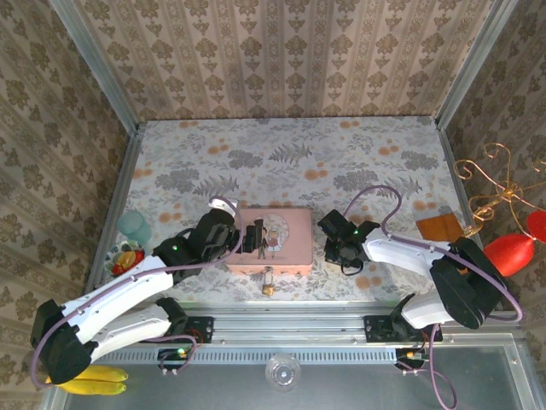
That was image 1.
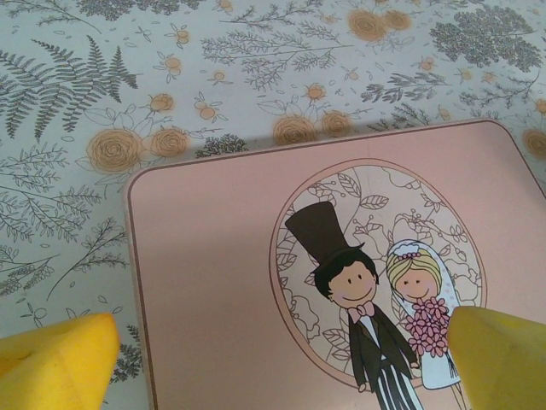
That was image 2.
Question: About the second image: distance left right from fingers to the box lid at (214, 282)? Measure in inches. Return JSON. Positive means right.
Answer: {"right_in": -1.2}

